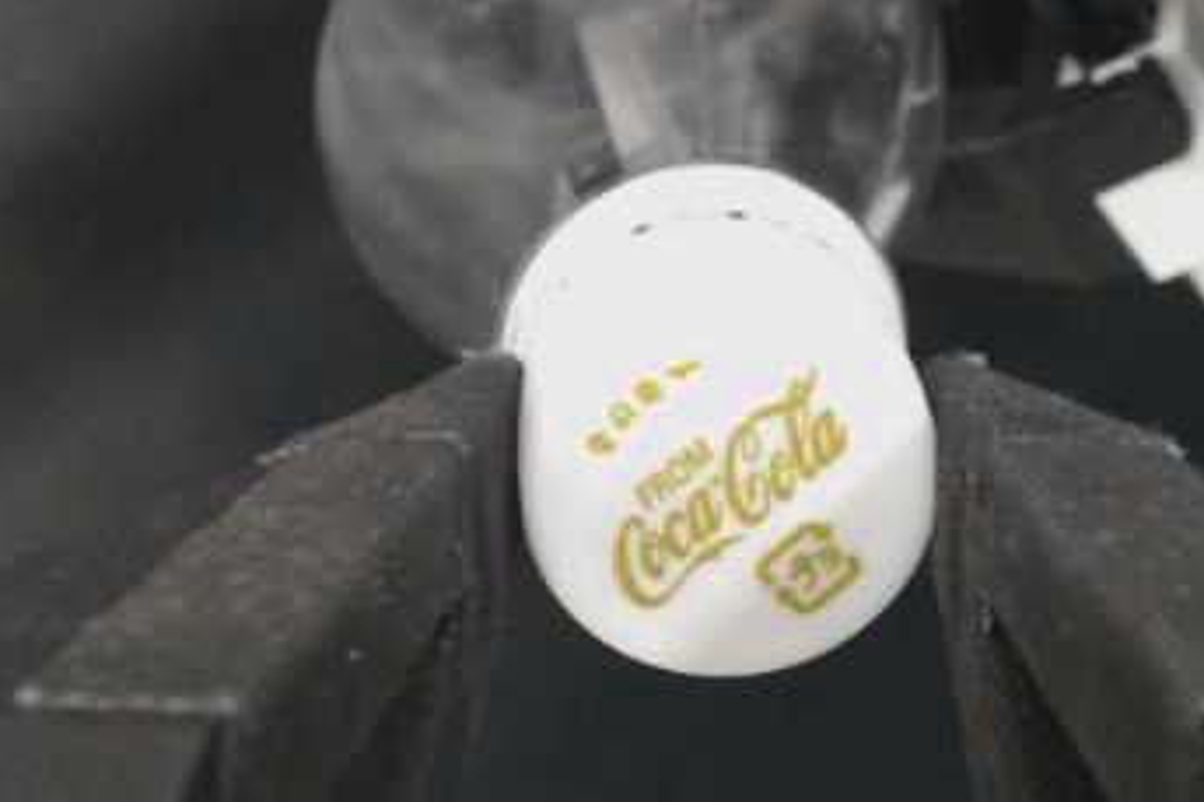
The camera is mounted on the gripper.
**How wide is the bottle cap from the gripper's point of view?
A. 2.7 cm
B. 1.3 cm**
A.

**From where this photo was taken, how far away is the bottle cap?
A. 8.9 cm
B. 15.4 cm**
B.

